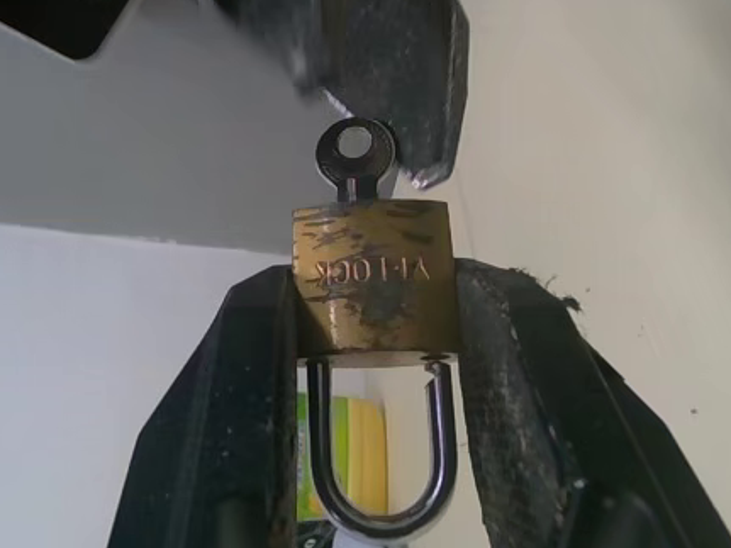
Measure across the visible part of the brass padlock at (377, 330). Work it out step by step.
Physical span: about 6.3 cm
Opposite edges: (360, 120), (395, 541)
Apparent span = sqrt((395 - 360)^2 + (541 - 120)^2) = 422 px
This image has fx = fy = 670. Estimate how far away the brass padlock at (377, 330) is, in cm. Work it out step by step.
Depth = focal length * physical span / apparent span = 670 * 6.3 / 422 = 10.0 cm
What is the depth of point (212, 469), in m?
0.06
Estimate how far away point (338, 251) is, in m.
0.10
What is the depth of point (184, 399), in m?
0.07
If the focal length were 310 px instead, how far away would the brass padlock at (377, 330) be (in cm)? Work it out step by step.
Depth = focal length * physical span / apparent span = 310 * 6.3 / 422 = 4.6 cm
